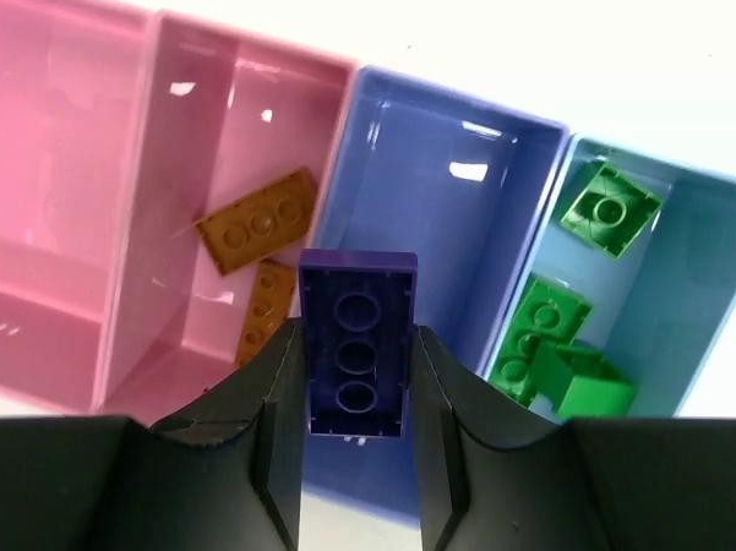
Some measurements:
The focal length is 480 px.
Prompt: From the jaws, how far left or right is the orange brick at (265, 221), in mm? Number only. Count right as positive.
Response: -48

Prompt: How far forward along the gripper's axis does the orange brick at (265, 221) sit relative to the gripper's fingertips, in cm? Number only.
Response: 9.4

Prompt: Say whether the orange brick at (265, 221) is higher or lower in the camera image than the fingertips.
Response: higher

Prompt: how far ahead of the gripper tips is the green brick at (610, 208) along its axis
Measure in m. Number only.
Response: 0.076

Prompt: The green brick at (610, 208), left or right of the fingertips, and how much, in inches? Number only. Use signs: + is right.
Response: +4.4

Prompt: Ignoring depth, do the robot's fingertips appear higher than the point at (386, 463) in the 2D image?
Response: yes

